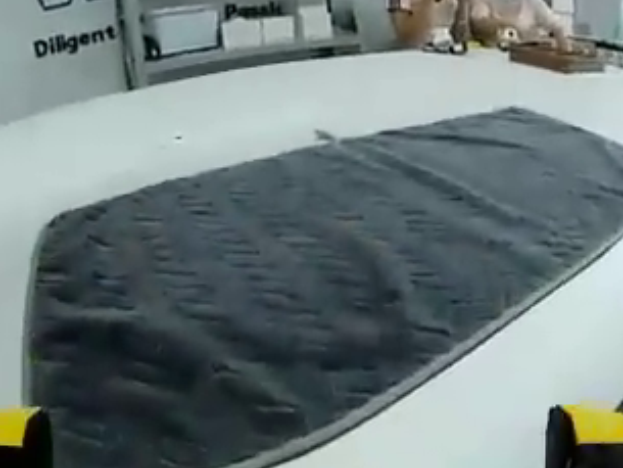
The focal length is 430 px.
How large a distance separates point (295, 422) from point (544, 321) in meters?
0.164

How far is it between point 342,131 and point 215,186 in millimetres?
223

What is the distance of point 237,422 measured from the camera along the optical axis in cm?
18.6

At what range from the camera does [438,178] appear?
0.413m

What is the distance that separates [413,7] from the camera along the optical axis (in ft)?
5.192

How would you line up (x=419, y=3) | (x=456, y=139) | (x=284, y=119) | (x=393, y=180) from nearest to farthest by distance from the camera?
(x=393, y=180), (x=456, y=139), (x=284, y=119), (x=419, y=3)

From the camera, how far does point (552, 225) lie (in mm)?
328

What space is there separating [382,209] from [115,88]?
2.651m

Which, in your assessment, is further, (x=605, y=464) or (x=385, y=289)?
(x=385, y=289)

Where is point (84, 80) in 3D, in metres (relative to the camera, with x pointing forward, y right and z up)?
(2.350, -1.435, 0.972)

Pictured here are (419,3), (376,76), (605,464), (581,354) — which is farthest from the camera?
(419,3)

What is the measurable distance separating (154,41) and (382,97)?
6.521 ft

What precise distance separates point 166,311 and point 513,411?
208 mm

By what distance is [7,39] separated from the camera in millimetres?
1957

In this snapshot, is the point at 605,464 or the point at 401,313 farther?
the point at 401,313

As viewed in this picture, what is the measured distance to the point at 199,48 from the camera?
2327 millimetres

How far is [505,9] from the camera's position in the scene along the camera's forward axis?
6.221 feet

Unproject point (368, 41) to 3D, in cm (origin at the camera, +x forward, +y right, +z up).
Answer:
(183.1, 26.8, 87.7)

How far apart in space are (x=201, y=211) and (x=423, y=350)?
0.776ft

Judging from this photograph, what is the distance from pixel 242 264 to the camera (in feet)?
0.983

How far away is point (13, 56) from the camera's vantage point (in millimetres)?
2023

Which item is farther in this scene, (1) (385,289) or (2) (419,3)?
(2) (419,3)

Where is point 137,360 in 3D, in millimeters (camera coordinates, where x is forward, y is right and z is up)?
(219, -96, -71)
